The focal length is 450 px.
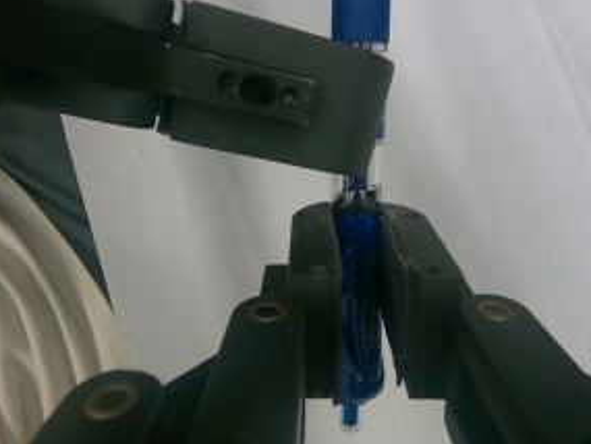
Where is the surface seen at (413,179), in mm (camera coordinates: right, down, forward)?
(58, -21, 217)

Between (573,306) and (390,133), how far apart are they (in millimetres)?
117

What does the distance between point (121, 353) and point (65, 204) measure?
0.290 ft

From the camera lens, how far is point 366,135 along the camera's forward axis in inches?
3.42

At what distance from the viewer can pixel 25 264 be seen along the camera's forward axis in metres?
0.24

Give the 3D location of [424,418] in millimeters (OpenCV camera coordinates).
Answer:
(60, 91, 208)

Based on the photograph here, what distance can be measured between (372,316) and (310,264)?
0.03 metres

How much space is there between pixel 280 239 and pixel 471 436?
0.543ft

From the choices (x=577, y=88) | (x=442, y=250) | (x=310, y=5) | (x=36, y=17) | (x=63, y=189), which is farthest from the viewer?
(x=63, y=189)

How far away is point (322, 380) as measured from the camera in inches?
3.09

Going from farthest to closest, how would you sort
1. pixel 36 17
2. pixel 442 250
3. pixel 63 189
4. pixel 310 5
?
pixel 63 189 → pixel 310 5 → pixel 442 250 → pixel 36 17

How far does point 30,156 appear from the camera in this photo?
0.887 feet

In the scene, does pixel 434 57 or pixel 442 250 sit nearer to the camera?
pixel 442 250

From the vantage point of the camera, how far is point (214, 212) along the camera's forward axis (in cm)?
23.2

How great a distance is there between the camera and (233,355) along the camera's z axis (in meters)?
0.06

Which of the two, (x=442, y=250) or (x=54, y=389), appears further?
(x=54, y=389)

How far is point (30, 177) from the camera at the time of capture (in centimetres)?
26.8

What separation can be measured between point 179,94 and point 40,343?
0.693ft

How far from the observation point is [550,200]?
8.10 inches

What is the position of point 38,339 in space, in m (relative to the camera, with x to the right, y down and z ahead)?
(-0.131, 0.060, 0.235)

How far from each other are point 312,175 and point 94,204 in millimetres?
117

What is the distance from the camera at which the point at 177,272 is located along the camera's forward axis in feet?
0.77

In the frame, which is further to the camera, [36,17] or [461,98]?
[461,98]
